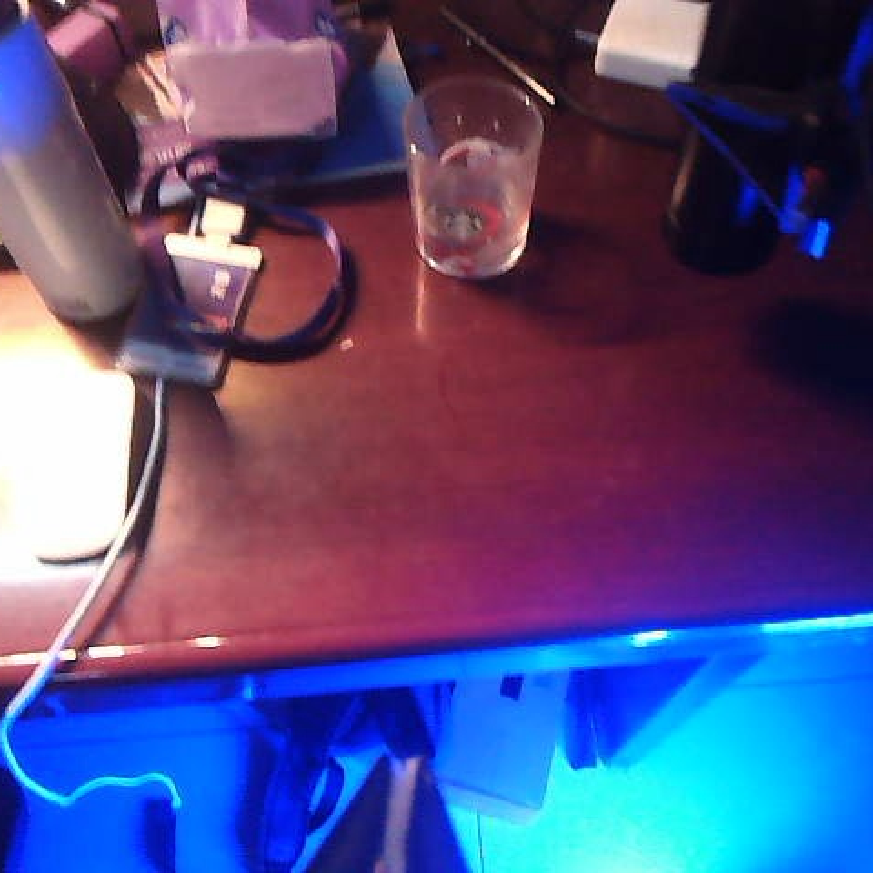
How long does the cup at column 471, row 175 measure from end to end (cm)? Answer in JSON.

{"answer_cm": 11.8}

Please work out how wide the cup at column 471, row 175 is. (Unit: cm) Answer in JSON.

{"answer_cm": 7.2}

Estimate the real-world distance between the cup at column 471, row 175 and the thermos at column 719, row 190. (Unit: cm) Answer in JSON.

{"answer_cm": 13.2}

